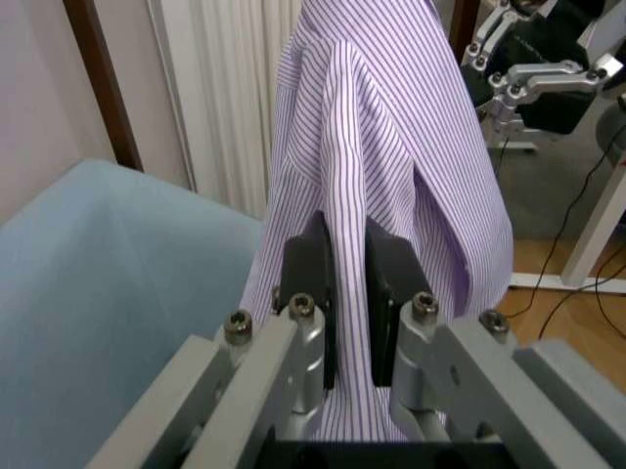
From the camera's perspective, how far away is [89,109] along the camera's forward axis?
0.688 m

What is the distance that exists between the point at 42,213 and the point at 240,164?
705 mm

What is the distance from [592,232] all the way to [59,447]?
1.682 m

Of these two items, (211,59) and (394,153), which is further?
(211,59)

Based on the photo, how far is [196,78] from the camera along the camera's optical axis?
1028mm

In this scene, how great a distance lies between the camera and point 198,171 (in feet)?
3.832

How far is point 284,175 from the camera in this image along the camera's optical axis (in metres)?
0.166

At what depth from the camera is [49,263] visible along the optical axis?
50.2cm

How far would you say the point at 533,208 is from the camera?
1.702m

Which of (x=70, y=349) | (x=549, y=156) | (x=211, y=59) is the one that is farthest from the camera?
(x=549, y=156)

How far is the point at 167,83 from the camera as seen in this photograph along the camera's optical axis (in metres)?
1.038

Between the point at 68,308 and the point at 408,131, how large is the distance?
0.592 metres

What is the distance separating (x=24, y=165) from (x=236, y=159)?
68.0 centimetres

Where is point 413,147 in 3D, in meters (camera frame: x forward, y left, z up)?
(0.157, -0.051, 0.033)

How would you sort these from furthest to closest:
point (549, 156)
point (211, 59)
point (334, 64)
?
point (549, 156) > point (211, 59) > point (334, 64)

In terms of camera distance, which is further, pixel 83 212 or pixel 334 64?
pixel 83 212

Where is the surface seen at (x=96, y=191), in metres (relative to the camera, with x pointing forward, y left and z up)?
(0.601, 0.410, 0.065)

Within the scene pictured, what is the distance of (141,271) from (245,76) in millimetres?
591

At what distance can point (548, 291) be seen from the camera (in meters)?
1.342

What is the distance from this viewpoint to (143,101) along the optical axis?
924mm

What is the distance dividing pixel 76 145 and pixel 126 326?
0.305 m

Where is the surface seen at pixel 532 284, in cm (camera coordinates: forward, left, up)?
(136.0, -95.9, -15.7)

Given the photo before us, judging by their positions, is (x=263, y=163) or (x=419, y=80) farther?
(x=263, y=163)
